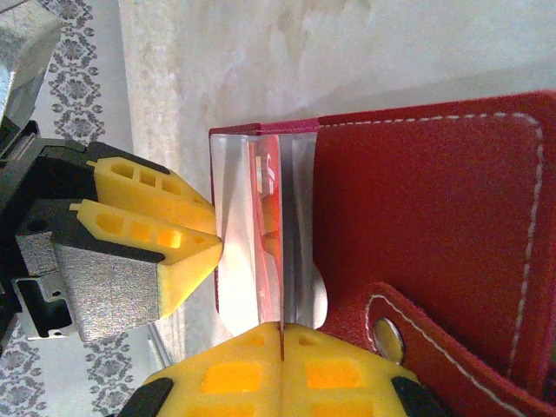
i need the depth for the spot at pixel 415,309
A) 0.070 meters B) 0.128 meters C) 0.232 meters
A

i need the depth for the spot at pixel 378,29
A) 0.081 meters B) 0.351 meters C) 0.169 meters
A

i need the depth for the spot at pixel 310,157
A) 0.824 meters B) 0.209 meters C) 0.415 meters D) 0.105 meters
D

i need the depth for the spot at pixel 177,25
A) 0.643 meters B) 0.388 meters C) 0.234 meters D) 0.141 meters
C

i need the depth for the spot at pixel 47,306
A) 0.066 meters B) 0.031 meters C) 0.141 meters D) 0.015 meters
C

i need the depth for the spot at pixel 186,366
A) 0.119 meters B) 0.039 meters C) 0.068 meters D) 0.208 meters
C

